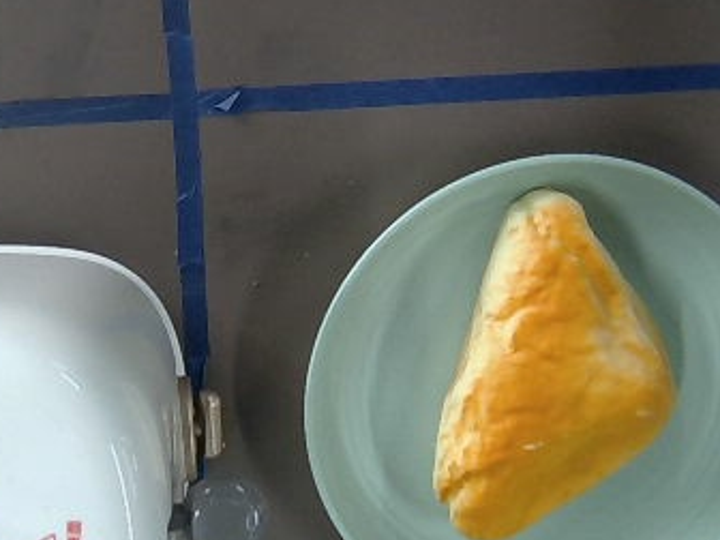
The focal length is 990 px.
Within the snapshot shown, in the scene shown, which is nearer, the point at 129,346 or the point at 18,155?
the point at 129,346

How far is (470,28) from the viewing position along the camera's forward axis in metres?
0.398

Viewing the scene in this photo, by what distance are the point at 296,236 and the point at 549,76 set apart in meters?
0.117

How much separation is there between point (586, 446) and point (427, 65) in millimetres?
160

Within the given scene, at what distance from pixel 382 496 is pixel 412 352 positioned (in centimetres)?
6.3

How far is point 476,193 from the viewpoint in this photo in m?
0.392

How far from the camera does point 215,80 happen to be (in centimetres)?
38.6

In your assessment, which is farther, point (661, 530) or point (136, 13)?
point (661, 530)

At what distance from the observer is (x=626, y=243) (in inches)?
16.23

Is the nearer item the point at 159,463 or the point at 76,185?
the point at 159,463

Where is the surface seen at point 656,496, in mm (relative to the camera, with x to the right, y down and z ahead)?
(127, 98, 436)

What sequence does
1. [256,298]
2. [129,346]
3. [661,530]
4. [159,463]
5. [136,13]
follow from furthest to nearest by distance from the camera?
[661,530] > [256,298] > [136,13] > [129,346] > [159,463]

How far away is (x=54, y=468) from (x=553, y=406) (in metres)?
0.204

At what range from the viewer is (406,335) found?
409 mm

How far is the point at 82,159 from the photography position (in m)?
0.382

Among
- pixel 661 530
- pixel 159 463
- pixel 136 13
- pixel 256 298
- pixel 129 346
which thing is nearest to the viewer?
pixel 159 463

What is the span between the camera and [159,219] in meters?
0.390

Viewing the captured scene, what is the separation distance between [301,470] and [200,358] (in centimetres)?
6.5

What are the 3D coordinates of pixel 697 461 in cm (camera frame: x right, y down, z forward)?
(14.3, 8.2, 43.4)

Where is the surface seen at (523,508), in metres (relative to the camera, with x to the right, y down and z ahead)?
(0.066, 0.096, 0.400)

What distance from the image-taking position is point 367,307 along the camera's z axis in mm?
398

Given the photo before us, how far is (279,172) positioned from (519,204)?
3.70 inches

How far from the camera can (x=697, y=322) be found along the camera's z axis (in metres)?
0.425
